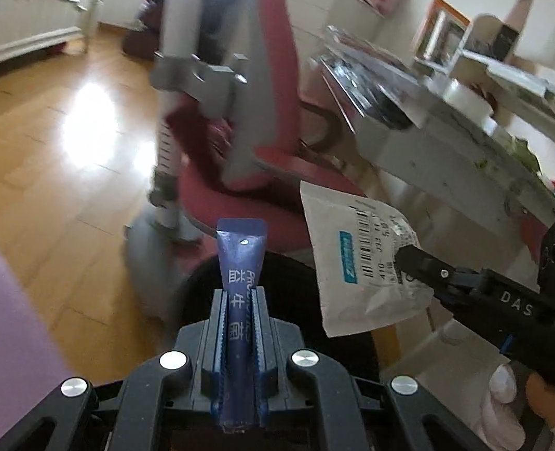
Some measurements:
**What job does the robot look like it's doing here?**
handling small packets

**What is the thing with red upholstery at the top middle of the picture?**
a chair

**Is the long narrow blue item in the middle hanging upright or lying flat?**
It is upright.

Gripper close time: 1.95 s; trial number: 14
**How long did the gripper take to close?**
The gripper took 1.95 s to close.

**Would point (372, 219) be more than 10 cm from the camera in this shot? Yes or no?**
yes

